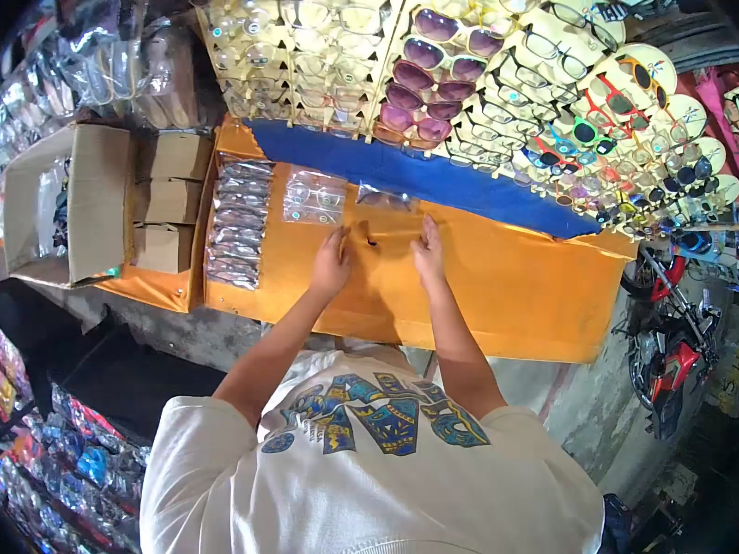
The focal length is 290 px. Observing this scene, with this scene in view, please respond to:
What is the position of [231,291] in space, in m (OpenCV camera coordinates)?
(-0.360, 0.036, 0.680)

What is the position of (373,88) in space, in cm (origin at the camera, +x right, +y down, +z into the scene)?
(0.6, -35.4, 44.8)

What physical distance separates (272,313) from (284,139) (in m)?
0.45

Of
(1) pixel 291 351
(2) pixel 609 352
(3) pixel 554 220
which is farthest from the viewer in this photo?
(2) pixel 609 352

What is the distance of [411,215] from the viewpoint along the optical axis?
0.69 m

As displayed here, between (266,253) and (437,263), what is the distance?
41.5cm

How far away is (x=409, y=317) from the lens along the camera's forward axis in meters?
0.72

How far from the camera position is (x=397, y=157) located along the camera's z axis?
612 mm

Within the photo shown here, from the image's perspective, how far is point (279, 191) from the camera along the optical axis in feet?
2.16

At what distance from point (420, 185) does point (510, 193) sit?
248 millimetres

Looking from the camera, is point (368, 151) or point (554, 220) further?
point (554, 220)

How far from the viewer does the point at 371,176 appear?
645mm

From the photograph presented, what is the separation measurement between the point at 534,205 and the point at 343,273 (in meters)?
0.56

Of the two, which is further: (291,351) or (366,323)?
(366,323)

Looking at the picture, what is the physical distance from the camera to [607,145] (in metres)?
0.36

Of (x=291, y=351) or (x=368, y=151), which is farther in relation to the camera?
(x=368, y=151)

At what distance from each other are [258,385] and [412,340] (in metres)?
0.47

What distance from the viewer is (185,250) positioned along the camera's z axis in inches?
23.54

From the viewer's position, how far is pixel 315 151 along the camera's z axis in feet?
2.03

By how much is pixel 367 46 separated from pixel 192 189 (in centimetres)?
50.4

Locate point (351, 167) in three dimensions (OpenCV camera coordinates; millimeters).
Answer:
(-44, -258, 633)

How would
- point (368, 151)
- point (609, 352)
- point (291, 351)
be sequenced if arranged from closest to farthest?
point (291, 351) < point (368, 151) < point (609, 352)

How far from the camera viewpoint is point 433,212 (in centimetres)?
71.0
